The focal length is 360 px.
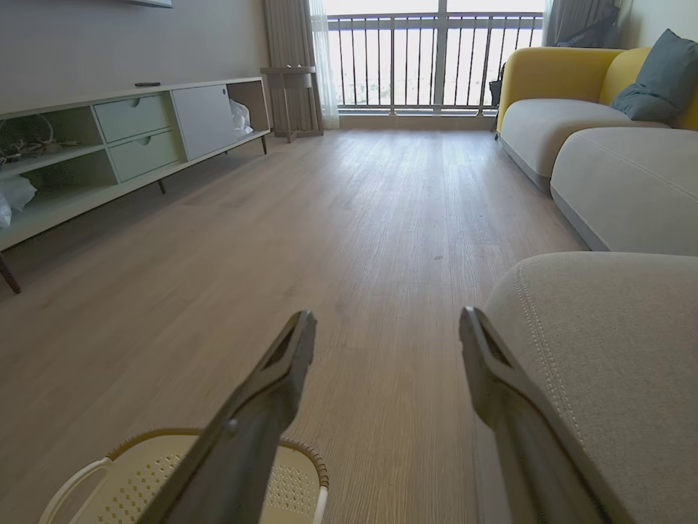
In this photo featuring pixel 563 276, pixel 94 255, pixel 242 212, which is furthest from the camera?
pixel 242 212

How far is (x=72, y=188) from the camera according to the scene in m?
1.43

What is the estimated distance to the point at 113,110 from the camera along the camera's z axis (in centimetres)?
137.5

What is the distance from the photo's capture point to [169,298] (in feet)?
3.54

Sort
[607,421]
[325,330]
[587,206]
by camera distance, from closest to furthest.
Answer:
[607,421]
[325,330]
[587,206]

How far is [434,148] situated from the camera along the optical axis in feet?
8.21

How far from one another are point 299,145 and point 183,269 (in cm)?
184.0

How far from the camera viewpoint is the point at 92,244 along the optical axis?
1453 mm

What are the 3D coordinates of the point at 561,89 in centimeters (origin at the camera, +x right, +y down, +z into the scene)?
(136.0, -110.4, 216.7)

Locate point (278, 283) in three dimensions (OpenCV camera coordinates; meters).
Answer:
(-0.208, 0.065, 1.106)

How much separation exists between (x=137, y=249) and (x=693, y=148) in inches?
69.32

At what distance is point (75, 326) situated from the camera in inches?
39.28

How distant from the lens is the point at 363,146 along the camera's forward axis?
2678 mm

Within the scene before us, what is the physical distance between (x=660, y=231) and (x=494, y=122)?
2.67m

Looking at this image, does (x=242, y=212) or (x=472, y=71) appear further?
(x=472, y=71)

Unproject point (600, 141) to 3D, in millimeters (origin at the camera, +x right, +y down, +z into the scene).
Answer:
(816, -391, 1086)

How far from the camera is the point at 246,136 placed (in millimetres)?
2270

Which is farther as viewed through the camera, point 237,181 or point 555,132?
point 237,181

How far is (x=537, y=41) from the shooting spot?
2.86 m

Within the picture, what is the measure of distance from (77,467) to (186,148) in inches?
56.37

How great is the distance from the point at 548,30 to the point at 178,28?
2.62m

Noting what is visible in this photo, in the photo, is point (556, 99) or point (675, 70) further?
point (556, 99)

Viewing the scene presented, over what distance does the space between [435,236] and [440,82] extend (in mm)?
2456
